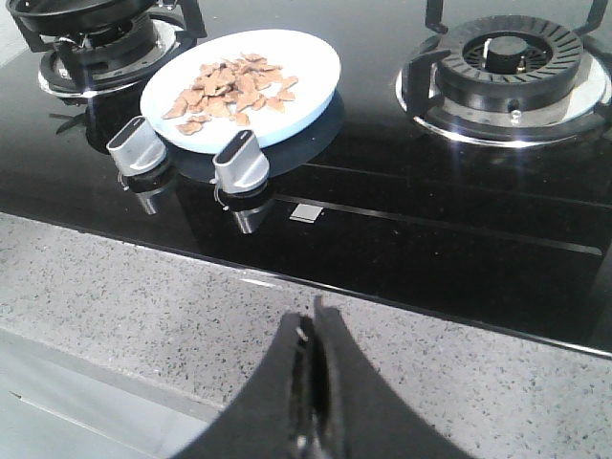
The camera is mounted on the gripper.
> For the surface at (x=236, y=278) and the surface at (x=63, y=85), which is farther from the camera?
surface at (x=63, y=85)
> please estimate depth for the surface at (x=404, y=343)
Use millimetres.
266
> How far does the surface at (x=537, y=86) lie from the point of view of this shot? Use millimetres.
356
> Depth of the surface at (x=296, y=417) from the viewer? Use millimetres.
75
> I'd like the distance from the camera to the surface at (x=421, y=195). Use millimetres.
335
